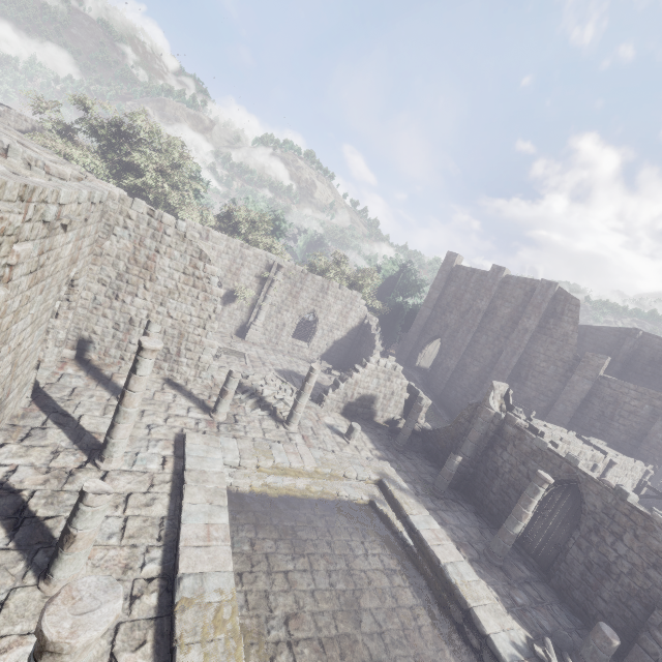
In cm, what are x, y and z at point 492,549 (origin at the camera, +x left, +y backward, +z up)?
(-623, -1273, -842)

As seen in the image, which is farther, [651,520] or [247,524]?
[651,520]

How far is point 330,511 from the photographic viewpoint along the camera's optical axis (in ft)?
39.4

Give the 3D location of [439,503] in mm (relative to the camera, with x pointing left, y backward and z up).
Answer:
(-4995, -15297, -7959)

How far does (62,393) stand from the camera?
455 inches

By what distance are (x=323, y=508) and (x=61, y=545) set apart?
312 inches

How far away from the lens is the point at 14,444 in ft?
29.5

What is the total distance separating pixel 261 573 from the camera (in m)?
8.66

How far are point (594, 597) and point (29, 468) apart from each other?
61.1 feet

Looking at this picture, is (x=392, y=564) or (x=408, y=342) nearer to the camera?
(x=392, y=564)

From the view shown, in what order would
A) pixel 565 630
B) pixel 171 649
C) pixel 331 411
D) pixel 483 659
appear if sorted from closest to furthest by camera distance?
pixel 171 649, pixel 483 659, pixel 565 630, pixel 331 411

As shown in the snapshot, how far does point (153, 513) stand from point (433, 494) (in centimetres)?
1224

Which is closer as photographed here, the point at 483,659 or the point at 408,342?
the point at 483,659

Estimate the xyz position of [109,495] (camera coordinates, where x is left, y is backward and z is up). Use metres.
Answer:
(4.14, -6.17, -3.08)

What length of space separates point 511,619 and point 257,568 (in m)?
8.37

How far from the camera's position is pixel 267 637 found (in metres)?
7.32

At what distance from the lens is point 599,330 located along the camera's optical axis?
31266 millimetres

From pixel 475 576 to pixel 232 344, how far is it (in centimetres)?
1740

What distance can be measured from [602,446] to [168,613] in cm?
2430

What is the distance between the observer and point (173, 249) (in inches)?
553

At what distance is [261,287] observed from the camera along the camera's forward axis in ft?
84.1

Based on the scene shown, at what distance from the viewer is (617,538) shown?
39.3 ft

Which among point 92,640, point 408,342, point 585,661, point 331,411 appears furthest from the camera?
point 408,342
